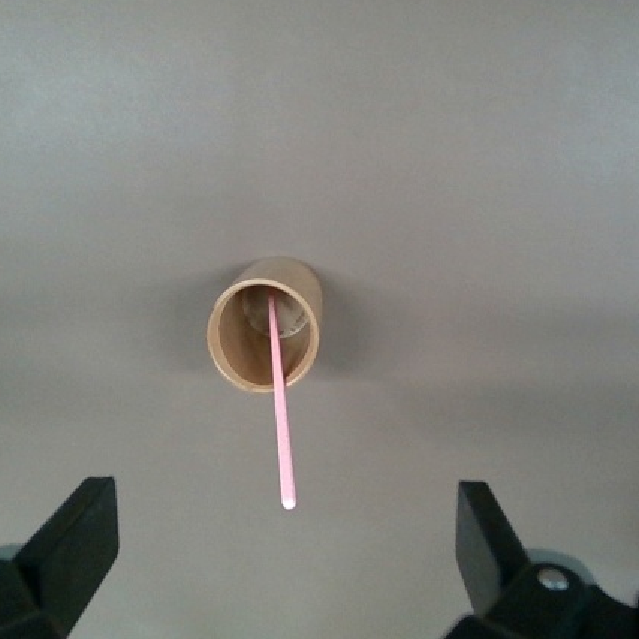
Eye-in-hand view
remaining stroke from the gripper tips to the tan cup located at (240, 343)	29.9 centimeters
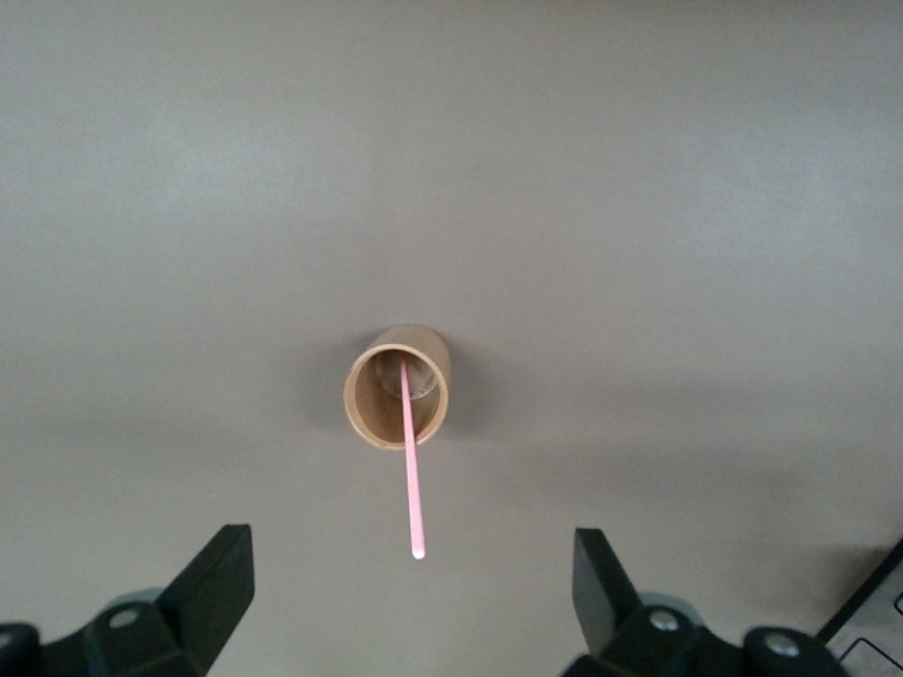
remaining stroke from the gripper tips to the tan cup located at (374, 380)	34.3 centimeters
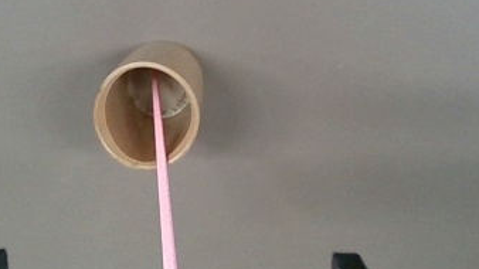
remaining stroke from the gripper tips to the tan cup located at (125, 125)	29.7 centimeters
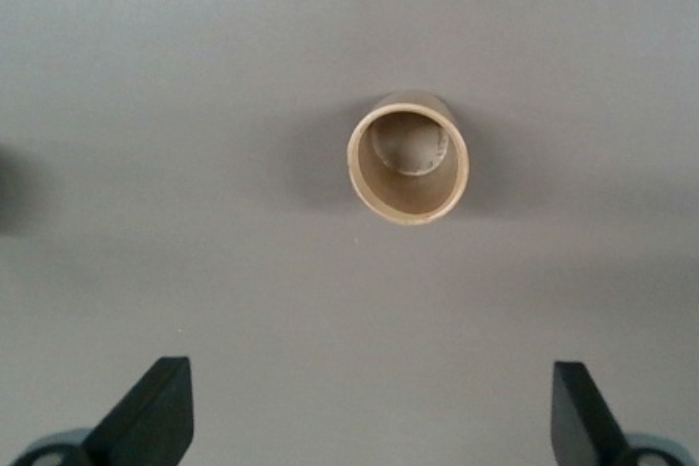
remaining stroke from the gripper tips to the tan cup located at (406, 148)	36.3 centimeters
